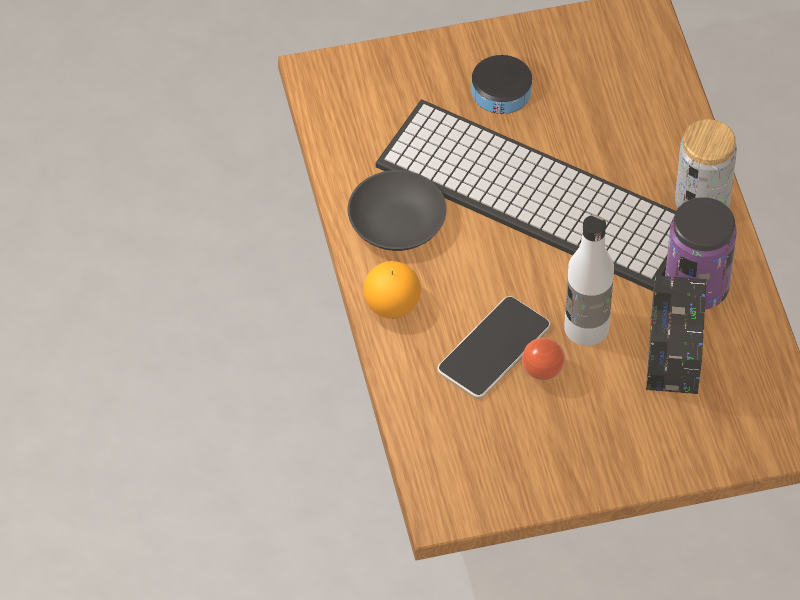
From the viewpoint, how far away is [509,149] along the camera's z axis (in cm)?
492.0

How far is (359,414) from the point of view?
5486 mm

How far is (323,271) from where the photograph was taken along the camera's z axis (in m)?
5.645

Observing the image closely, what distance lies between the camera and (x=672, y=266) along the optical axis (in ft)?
15.526

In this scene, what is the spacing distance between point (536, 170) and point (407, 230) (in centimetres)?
20.2

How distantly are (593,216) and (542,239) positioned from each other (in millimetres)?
264

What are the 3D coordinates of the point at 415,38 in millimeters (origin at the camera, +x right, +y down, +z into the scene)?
(22, -373, 5059)

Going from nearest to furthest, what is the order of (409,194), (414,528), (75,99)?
(414,528)
(409,194)
(75,99)

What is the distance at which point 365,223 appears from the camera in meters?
4.857

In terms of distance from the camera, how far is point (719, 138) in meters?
4.774

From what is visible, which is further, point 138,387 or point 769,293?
point 138,387

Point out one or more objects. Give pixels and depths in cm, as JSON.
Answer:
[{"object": "ball", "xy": [543, 359], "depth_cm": 467.2}, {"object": "bowl", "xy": [397, 210], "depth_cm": 487.4}]

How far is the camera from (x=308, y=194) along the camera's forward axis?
5735 mm

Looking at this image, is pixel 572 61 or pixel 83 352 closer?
pixel 572 61

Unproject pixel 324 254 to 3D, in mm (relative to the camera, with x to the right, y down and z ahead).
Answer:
(-121, -73, 5665)

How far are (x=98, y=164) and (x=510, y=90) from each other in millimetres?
1040

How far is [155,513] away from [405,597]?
0.407m

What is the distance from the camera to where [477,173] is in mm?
4896
